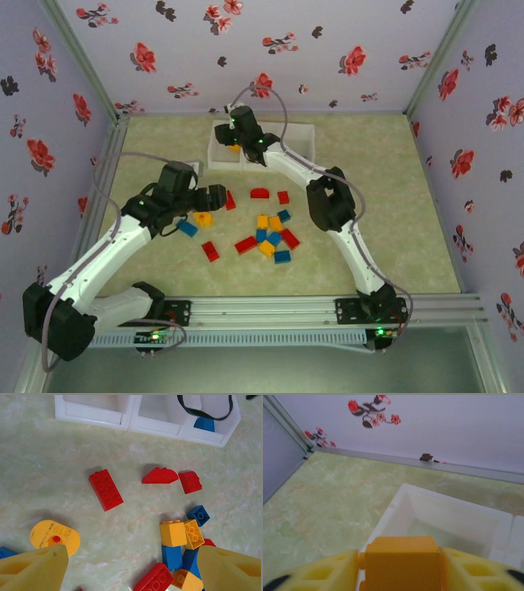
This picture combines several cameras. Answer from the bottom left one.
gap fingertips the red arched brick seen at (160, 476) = 8.3 inches.
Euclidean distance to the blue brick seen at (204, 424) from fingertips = 14.4 inches.
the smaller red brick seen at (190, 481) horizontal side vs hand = Right.
